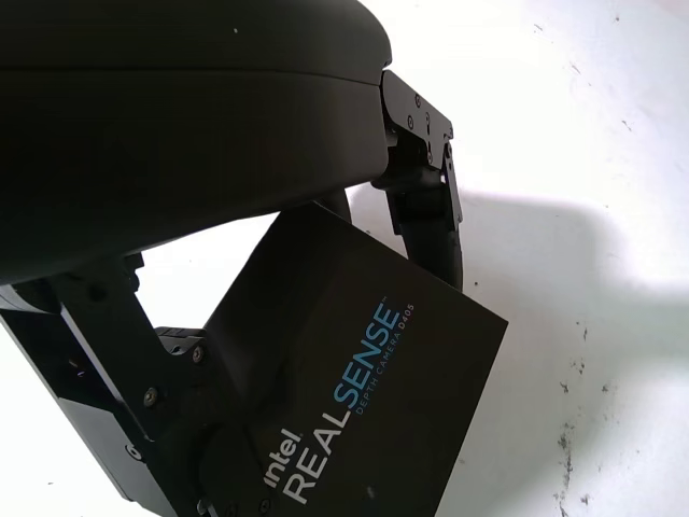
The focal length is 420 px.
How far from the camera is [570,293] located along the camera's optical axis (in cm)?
27.5

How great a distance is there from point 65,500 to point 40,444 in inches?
0.94

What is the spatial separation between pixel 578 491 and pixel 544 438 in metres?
0.034

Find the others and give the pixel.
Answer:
(371, 345)

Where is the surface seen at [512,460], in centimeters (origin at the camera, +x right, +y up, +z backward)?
(9.4, -11.4, -23.4)

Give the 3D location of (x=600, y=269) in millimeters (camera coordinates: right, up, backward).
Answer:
(174, -10, -284)

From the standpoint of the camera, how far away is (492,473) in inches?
8.98

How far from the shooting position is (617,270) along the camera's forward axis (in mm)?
289

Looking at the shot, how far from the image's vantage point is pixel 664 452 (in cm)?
26.5

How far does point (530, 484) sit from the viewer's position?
0.763 ft

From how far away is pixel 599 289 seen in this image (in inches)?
11.16

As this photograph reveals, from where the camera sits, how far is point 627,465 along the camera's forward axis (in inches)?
10.03

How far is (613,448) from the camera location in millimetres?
255

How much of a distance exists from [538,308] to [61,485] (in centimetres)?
26.0
